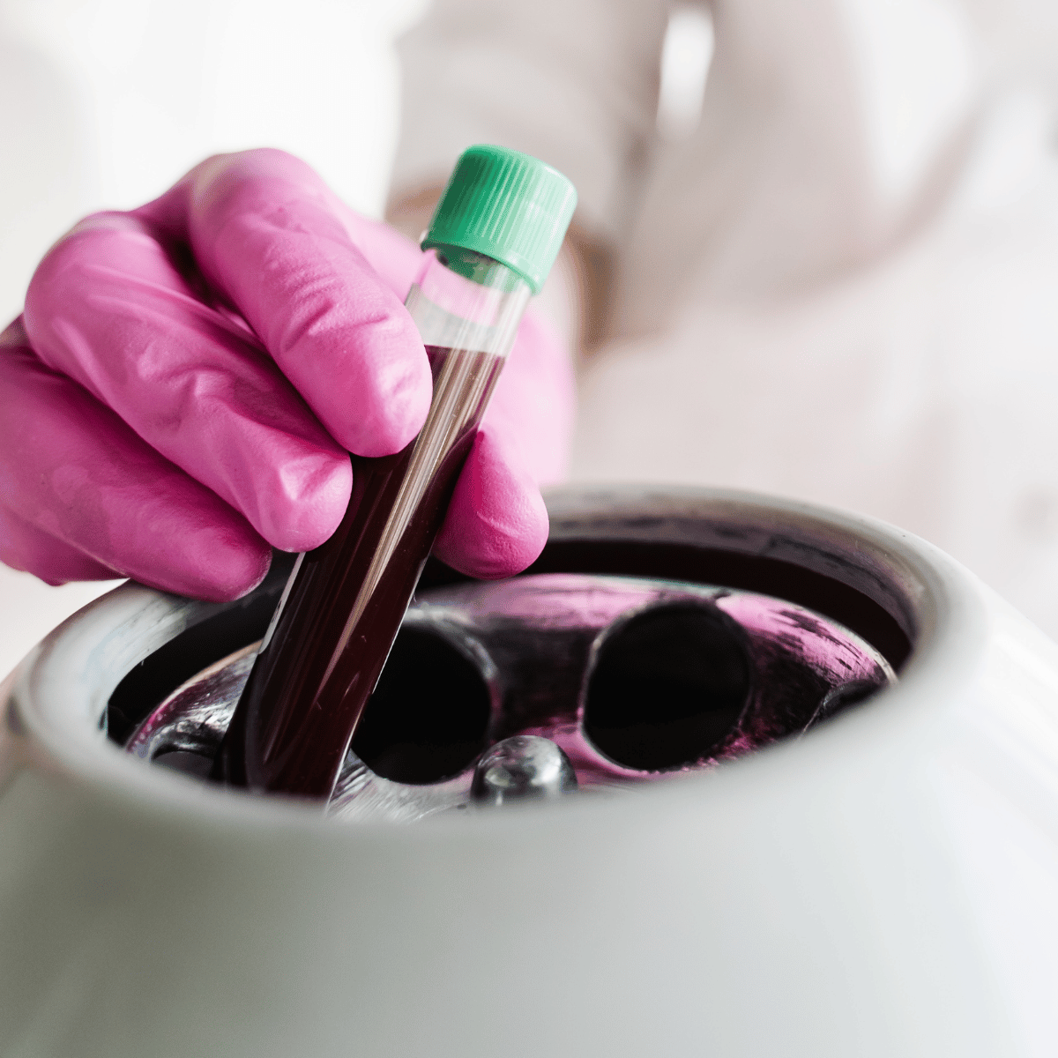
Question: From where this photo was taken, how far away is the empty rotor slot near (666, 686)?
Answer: Close to 8.4 inches.

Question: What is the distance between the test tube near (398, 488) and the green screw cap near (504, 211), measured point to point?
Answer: About 1.6 inches, straight-line.

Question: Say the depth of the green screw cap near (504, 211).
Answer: Estimated at 7.5 inches.

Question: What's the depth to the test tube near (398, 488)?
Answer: Estimated at 7.6 inches.

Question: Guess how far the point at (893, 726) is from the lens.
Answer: The camera is 5.7 inches from the point at (893, 726).

